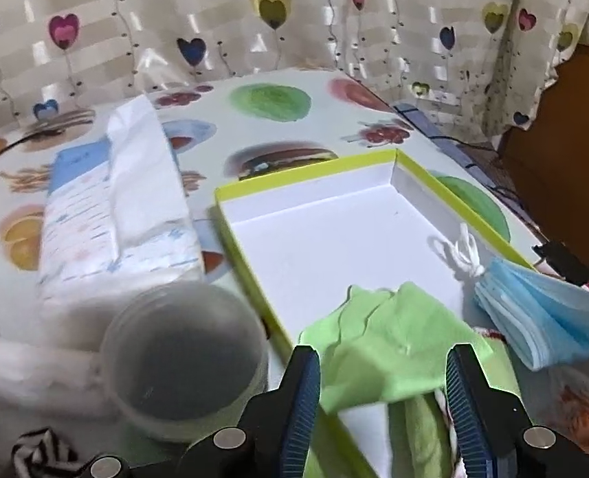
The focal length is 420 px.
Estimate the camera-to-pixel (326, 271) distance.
10.5 in.
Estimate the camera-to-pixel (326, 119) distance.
16.6 in.
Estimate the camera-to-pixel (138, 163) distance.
8.3 in.
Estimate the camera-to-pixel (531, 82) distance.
30.4 in.
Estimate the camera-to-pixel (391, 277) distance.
10.5 in.
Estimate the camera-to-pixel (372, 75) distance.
29.2 in.
